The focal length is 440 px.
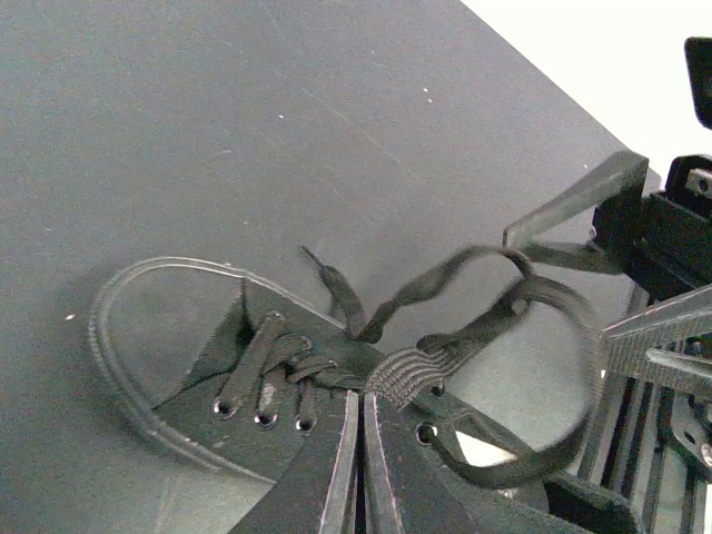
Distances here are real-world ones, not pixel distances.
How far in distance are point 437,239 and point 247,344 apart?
18.3 cm

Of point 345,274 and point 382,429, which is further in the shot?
point 345,274

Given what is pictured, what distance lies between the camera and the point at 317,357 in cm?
19.0

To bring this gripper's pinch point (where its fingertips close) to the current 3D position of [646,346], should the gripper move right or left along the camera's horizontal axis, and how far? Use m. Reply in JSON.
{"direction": "right", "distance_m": 0.098}

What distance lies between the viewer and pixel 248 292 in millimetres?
197

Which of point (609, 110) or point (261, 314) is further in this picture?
point (609, 110)

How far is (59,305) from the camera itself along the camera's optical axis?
0.658 feet

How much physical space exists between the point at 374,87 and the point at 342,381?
290mm

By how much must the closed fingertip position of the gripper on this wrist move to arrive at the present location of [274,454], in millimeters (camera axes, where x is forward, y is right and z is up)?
(76, -33, -40)

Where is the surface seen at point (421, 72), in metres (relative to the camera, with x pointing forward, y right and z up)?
(0.429, 0.063, 0.195)

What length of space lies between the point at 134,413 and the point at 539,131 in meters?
0.462

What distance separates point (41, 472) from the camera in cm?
17.0

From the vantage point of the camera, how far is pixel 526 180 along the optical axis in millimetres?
412

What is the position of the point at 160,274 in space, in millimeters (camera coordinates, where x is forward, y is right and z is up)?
(181, -82, -2)

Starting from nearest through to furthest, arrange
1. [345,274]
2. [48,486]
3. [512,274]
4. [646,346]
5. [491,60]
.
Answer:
1. [646,346]
2. [48,486]
3. [345,274]
4. [512,274]
5. [491,60]

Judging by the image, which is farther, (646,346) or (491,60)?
(491,60)

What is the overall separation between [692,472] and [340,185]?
32.5 cm

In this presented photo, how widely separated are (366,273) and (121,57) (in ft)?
0.710

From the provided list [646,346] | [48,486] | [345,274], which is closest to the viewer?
[646,346]

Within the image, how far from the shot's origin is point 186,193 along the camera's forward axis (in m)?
0.257

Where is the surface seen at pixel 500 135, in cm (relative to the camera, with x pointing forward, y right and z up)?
(43.2, 14.2, 13.4)

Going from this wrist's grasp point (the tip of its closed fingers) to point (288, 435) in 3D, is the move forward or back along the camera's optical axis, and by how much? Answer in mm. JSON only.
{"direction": "forward", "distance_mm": 78}

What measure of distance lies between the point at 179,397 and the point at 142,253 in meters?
0.098

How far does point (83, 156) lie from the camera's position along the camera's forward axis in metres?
0.241

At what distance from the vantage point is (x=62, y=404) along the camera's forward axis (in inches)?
7.20

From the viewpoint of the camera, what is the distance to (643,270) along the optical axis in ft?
0.752

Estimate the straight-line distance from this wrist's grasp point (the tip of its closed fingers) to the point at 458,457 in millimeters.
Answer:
103
